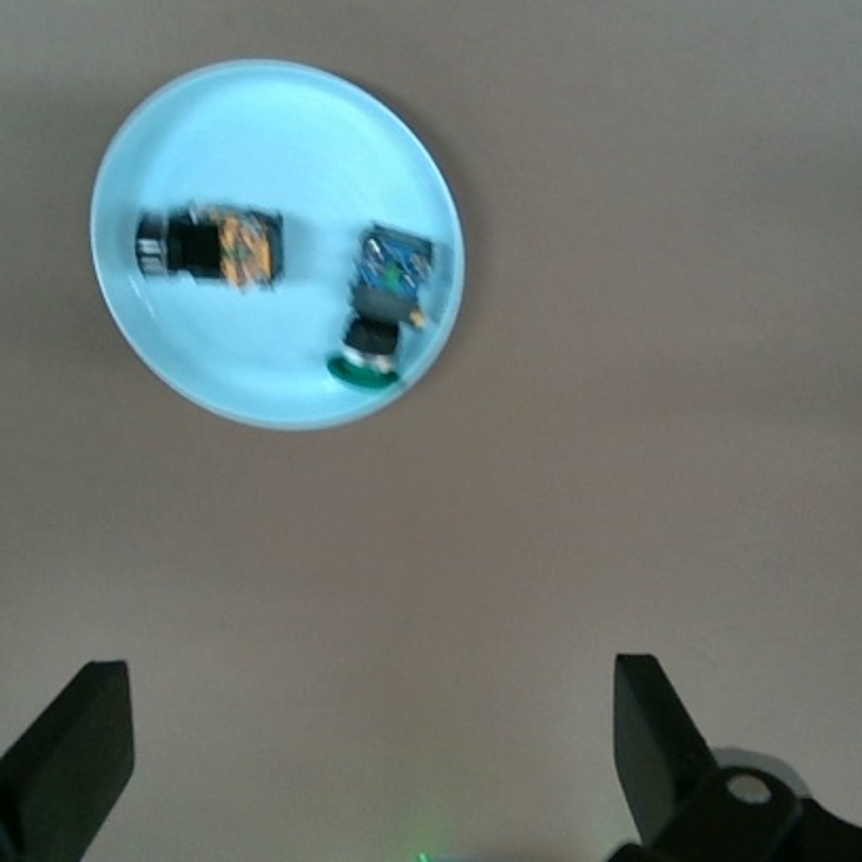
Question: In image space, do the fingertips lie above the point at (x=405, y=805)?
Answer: yes

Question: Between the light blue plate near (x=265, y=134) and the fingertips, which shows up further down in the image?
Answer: the fingertips

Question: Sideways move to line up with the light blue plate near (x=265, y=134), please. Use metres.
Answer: 0.070 metres to the left

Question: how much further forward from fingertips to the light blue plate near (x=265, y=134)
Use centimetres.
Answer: 24.5 centimetres

